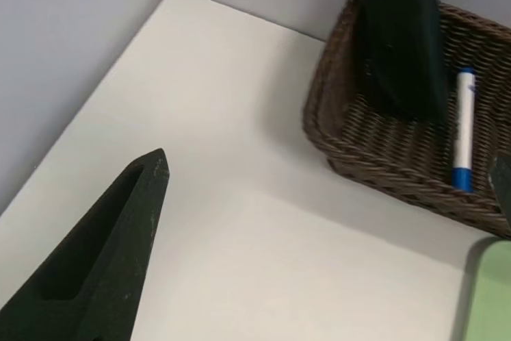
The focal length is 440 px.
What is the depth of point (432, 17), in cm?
38.4
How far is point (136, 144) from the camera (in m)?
0.45
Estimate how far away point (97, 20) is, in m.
0.44
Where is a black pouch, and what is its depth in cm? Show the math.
Position in the image: (401, 29)
Edges: (366, 33), (439, 23)
Size in pixels = √((439 - 366)² + (33 - 23)²) = 74 px
True size ≈ 6.5 cm
Depth = focal length × true size / size in pixels = 440 × 6.5 / 74 = 38.6 cm
